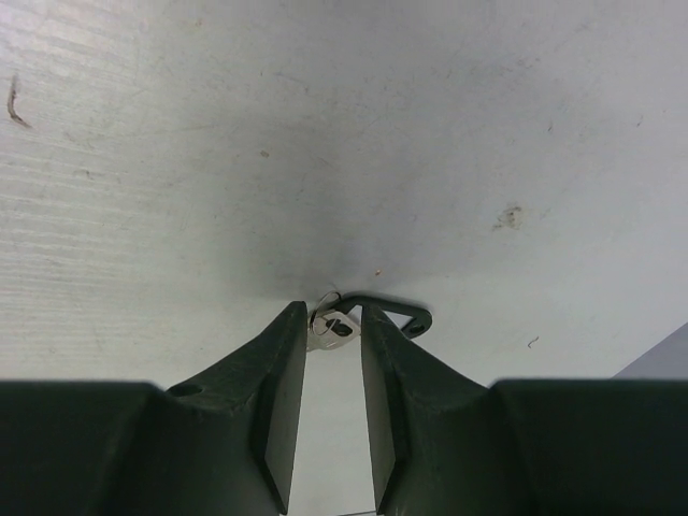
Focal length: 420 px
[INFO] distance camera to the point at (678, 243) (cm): 18.9
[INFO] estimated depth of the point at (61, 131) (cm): 9.6
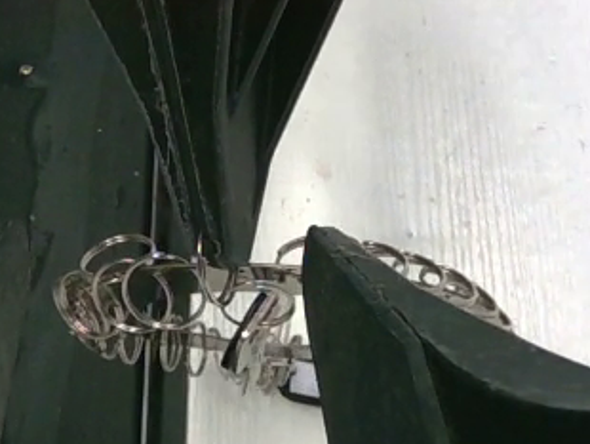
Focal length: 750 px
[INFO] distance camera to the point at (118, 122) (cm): 40.7
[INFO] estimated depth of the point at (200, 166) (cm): 16.4
